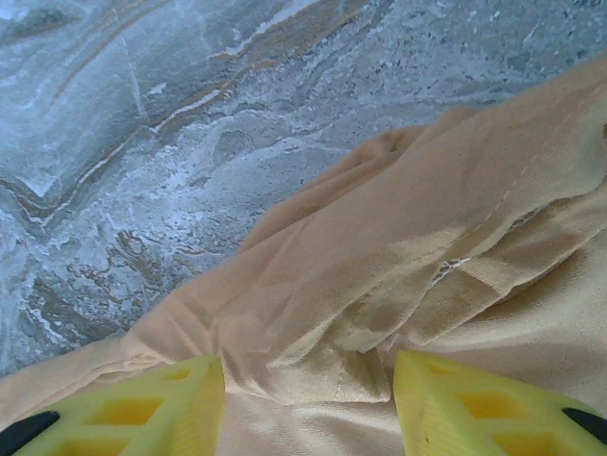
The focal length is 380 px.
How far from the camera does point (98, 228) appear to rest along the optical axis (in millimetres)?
175

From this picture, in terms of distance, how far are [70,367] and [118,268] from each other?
0.170 ft

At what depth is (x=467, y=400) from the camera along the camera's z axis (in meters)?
0.071

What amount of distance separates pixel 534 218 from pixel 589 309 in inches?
1.23

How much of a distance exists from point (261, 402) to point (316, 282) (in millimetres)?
72

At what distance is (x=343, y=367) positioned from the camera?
0.101 m

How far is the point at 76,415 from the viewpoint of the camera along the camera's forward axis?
0.064 m

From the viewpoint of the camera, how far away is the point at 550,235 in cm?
9.1

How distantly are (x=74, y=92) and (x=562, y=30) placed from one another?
19.4 centimetres

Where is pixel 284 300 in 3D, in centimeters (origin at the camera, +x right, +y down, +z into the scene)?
(-0.5, 2.0, 10.2)

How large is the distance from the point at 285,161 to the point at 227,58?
0.047 m

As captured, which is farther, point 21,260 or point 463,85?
point 21,260

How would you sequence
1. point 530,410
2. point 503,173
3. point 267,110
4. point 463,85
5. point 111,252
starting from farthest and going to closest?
point 111,252
point 267,110
point 463,85
point 503,173
point 530,410

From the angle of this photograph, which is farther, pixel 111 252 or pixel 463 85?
pixel 111 252

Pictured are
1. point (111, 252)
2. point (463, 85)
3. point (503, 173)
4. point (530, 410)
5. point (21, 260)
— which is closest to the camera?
point (530, 410)

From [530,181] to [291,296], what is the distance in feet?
0.206

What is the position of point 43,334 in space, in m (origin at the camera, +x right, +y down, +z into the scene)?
(-0.136, 0.056, 0.194)

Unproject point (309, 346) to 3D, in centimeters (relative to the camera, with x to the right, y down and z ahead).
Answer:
(0.2, 3.1, 9.9)

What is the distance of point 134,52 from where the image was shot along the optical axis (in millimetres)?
161

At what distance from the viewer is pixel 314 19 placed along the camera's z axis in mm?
129

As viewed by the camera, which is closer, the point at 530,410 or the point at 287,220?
the point at 530,410

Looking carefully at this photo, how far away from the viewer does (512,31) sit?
0.351ft

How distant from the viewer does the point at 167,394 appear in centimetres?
7.1
